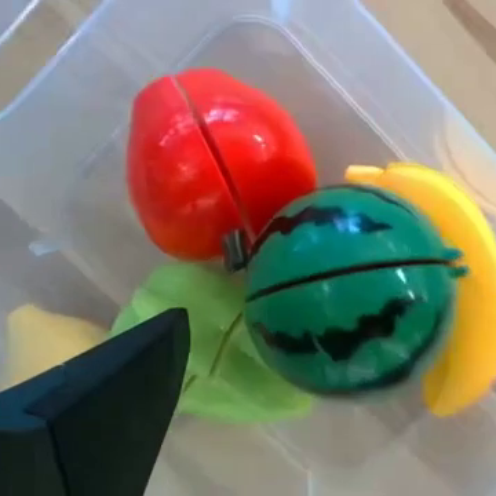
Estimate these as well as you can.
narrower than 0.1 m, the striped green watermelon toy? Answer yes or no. yes
